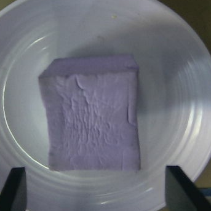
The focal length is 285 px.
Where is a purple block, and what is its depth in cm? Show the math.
Location: (92, 111)
Opposite edges: (47, 115), (136, 112)
Size in the image = √((136 - 47)² + (115 - 112)²) = 89 px
Real size ≈ 5.5 cm
Depth = focal length · real size / size in the image = 285 · 5.5 / 89 = 17.6 cm
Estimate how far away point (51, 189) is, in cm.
25.6
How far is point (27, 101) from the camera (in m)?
0.24
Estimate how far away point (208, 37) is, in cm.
21.6
